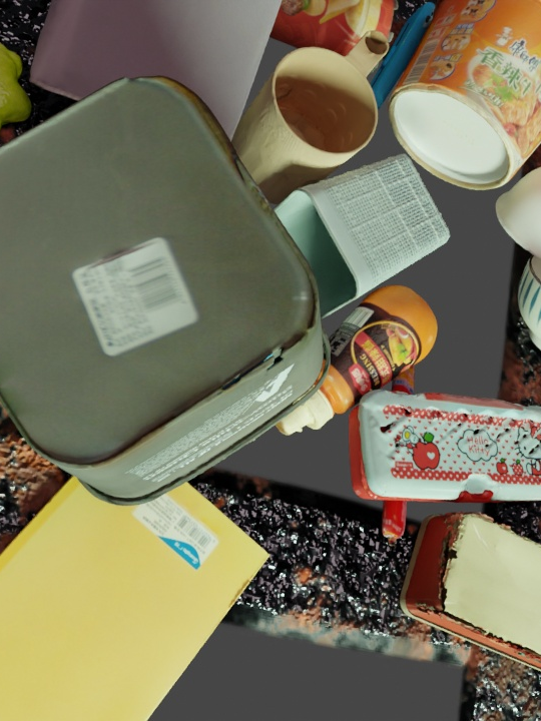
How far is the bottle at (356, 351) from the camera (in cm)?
70.4
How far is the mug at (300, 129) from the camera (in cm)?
70.9
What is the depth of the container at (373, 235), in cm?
71.5
